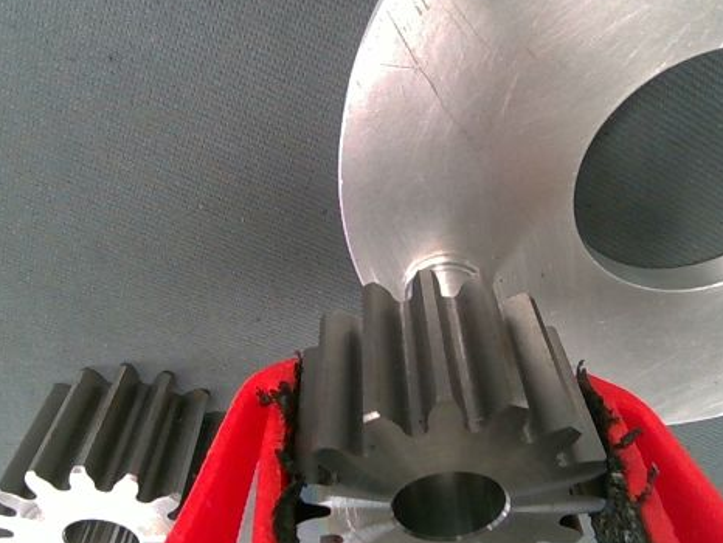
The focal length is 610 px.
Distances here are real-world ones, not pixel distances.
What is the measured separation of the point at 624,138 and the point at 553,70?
0.96 inches

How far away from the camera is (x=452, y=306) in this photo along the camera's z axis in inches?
3.59

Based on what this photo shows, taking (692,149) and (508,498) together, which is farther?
(692,149)

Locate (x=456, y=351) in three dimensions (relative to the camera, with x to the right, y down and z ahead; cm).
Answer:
(1.3, 1.1, 8.2)

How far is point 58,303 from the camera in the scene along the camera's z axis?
139 millimetres

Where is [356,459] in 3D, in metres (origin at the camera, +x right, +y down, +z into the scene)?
(-0.001, 0.024, 0.078)

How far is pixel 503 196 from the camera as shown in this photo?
0.11 m

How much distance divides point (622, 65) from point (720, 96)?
0.03 meters

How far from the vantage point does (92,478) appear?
128mm

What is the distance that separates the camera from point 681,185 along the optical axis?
0.388ft

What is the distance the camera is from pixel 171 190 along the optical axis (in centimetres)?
12.1

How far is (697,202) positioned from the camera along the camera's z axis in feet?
0.40

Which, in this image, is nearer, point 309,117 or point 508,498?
point 508,498

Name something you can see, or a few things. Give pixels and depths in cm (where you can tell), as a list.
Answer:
- short peg (444, 278)
- smaller gear (106, 498): 13.1 cm
- plate (492, 95): 10.1 cm
- larger gear (453, 444): 7.6 cm

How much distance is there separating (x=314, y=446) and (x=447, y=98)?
2.38 inches

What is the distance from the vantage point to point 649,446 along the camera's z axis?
0.251ft

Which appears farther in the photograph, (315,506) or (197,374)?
(197,374)

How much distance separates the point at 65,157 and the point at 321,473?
0.260 feet
